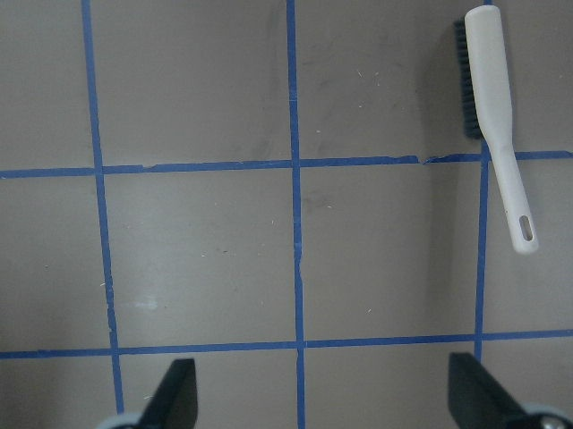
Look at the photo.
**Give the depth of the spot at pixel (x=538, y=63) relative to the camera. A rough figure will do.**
50cm

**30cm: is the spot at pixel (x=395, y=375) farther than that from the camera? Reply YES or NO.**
YES

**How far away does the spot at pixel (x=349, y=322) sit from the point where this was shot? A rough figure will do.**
55cm

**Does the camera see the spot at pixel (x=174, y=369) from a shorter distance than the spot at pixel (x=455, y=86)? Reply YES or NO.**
YES

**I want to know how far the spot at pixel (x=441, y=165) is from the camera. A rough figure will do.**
52cm

